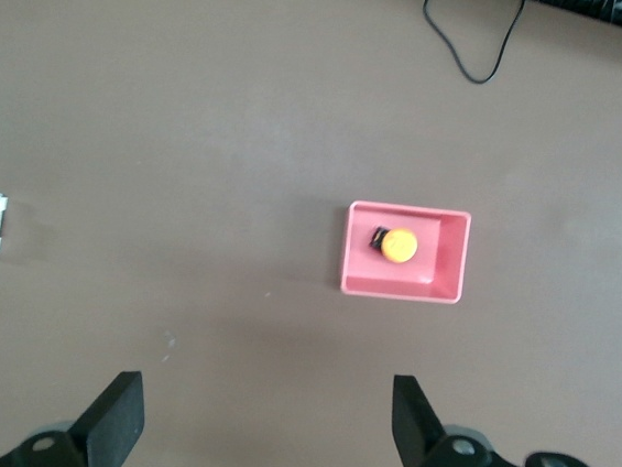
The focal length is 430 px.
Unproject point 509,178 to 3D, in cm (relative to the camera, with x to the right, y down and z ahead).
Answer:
(27.0, -7.4, 58.6)

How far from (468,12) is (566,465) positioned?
23.64 inches

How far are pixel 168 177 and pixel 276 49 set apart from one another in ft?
0.71

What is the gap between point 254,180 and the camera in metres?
0.56

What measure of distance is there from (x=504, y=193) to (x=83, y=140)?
56.2 cm

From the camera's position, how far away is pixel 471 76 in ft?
1.87

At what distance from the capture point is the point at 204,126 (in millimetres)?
544

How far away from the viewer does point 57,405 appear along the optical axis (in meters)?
0.56

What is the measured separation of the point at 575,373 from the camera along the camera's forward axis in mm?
616

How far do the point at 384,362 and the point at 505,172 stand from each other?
1.013 ft

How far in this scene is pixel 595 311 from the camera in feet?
2.01

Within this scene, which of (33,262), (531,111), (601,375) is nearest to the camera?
(33,262)

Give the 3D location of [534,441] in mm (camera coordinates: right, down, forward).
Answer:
(321, 299, 618)

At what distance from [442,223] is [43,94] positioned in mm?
540

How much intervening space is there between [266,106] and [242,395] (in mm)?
388

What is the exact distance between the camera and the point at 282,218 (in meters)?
0.56

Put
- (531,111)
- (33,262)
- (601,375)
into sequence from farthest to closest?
(601,375) → (531,111) → (33,262)

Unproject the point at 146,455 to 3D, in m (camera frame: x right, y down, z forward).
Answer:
(-0.223, 0.302, 0.571)

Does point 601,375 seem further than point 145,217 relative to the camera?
Yes

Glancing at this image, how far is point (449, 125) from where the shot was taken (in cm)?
57.3

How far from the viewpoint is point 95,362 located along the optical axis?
556 mm
